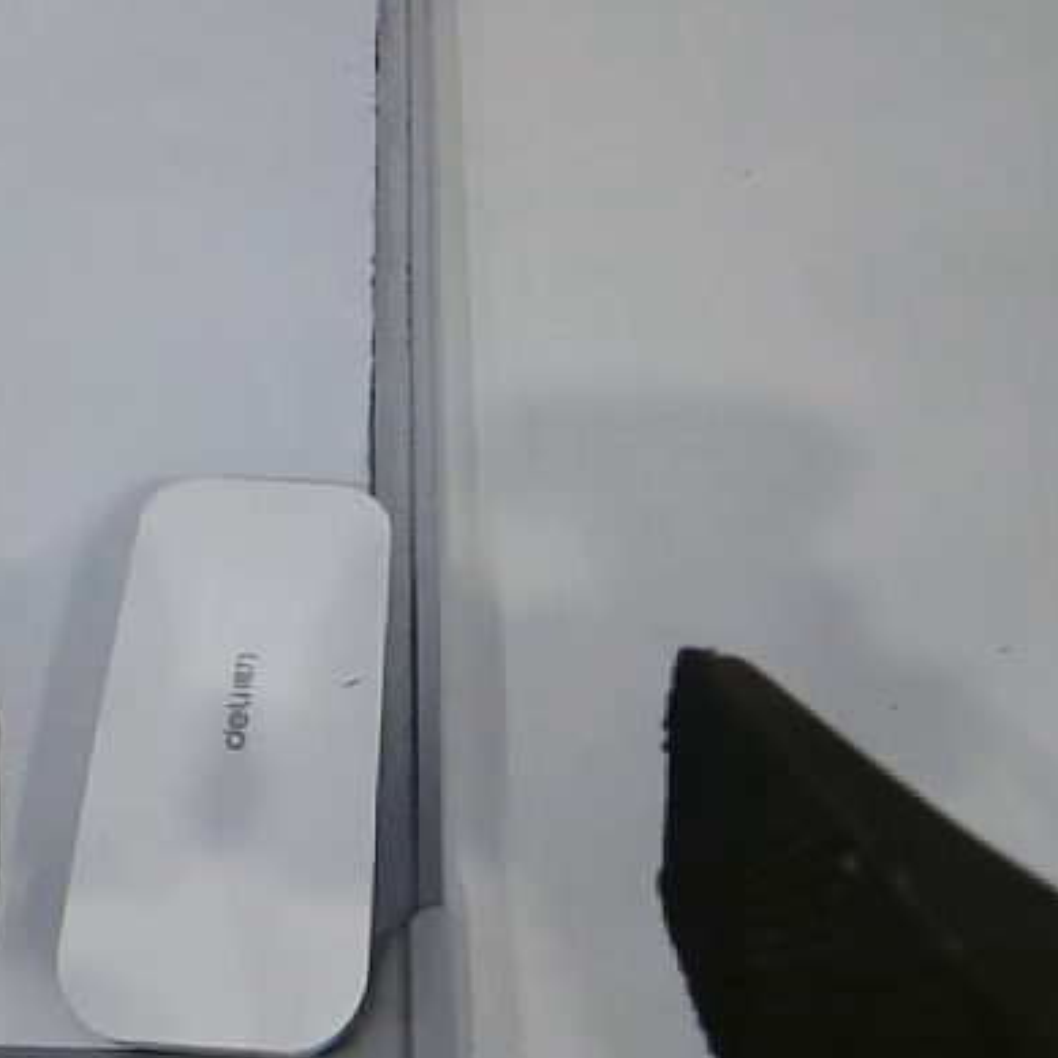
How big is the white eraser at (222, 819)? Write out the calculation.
Physical size ≈ 13.2 cm
Edge pixels: (208, 1050), (243, 480)
Apparent size = √((243 - 208)² + (1050 - 480)²) = 571 px
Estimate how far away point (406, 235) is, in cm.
41.2
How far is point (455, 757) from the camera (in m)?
0.32
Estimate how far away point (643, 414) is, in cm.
37.4
